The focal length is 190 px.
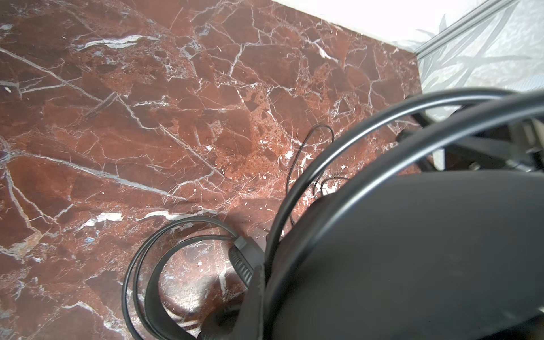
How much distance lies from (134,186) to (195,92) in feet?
0.63

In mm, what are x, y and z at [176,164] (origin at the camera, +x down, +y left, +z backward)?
(-8, 170, -343)

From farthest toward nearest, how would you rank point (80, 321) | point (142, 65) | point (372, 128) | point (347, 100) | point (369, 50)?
point (369, 50)
point (347, 100)
point (142, 65)
point (80, 321)
point (372, 128)

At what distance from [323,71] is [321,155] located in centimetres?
51.4

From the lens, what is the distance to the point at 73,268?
273 millimetres

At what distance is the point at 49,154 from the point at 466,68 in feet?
3.51

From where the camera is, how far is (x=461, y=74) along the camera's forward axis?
63.8 centimetres

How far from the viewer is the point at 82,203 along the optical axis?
0.938ft

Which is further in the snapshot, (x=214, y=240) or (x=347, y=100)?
(x=347, y=100)

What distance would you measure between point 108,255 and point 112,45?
0.33 m

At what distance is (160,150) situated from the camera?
336 mm

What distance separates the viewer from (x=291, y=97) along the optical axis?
0.46m

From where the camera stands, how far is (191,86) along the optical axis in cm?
37.3

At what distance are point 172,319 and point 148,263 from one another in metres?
0.09

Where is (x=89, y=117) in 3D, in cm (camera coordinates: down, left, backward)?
(-7.8, 29.0, -30.4)

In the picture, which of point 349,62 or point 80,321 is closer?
point 80,321

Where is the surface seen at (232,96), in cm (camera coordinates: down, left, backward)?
(-14.4, 8.1, -40.2)

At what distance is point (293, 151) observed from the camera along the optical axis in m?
0.44

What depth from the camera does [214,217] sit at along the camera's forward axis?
355mm

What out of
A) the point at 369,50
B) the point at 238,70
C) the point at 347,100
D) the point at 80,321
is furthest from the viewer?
the point at 369,50

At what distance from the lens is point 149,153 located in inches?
12.96

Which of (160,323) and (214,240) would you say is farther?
(214,240)

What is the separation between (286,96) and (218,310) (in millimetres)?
425
